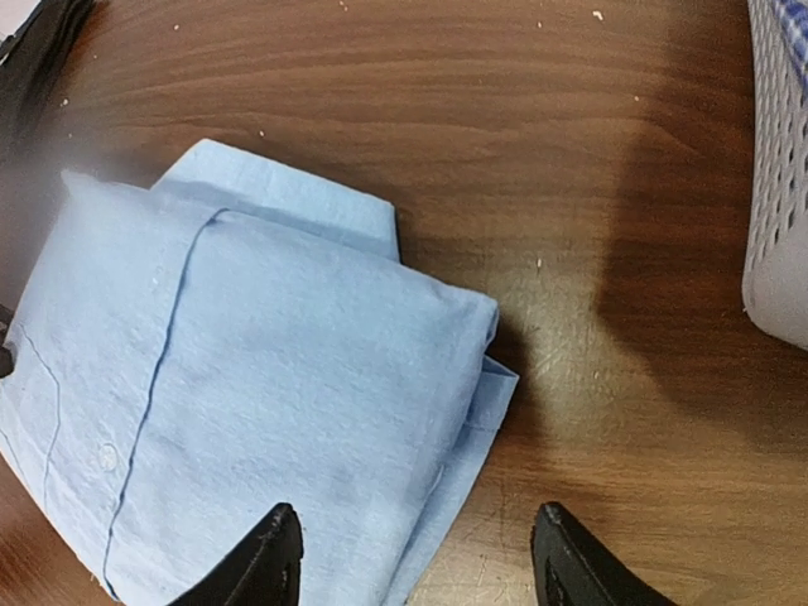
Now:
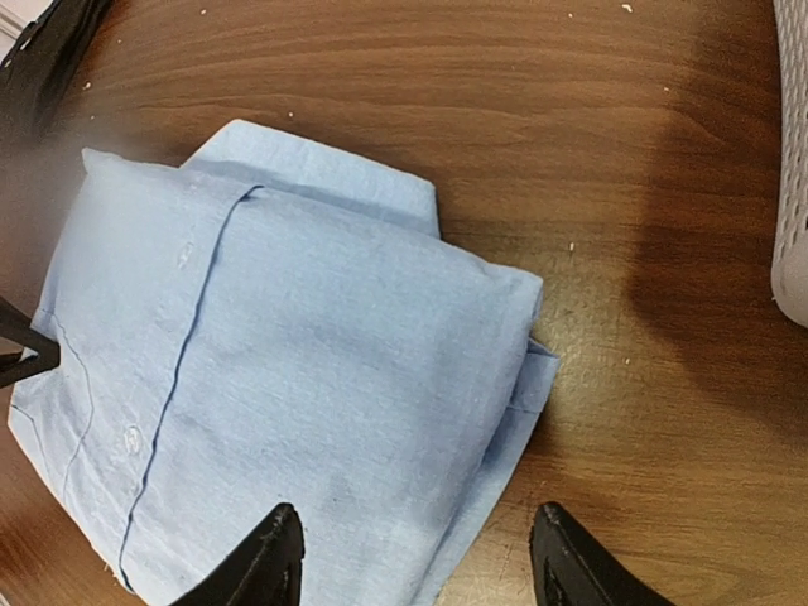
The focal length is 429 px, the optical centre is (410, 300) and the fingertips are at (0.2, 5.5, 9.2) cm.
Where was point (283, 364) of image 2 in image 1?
[249, 386]
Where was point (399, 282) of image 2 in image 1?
[357, 306]
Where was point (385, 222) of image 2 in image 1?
[344, 246]
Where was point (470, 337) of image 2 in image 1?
[425, 360]
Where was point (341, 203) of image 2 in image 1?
[303, 226]
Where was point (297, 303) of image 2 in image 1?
[261, 327]
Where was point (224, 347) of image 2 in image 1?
[194, 369]
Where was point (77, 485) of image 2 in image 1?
[55, 501]
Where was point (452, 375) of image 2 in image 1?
[409, 396]
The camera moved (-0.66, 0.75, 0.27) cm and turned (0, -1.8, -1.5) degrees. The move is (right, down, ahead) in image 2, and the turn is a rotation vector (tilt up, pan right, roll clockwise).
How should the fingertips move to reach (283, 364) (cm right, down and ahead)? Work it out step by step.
Same point in image 1: (249, 386)
Lens distortion: too large to triangulate
Depth by eye ≈ 14.2 cm
Right of the camera ≈ -4.4 cm
Down from the camera ≈ 2.2 cm
Offset = (right, down, depth) − fingertips = (-4.4, 2.2, 14.2) − (0.2, 5.5, 9.2) = (-4.6, -3.3, 5.0) cm
If I closed now, would that point be between the fingertips? no
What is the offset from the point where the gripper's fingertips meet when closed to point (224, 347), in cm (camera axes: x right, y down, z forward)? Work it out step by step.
Same point in image 1: (194, 369)
Lens distortion: too large to triangulate
Depth by eye ≈ 15.0 cm
Right of the camera ≈ -7.0 cm
Down from the camera ≈ 1.8 cm
Offset = (right, down, depth) − fingertips = (-7.0, 1.8, 15.0) − (0.2, 5.5, 9.2) = (-7.2, -3.7, 5.8) cm
If I closed now, would that point be between the fingertips? no
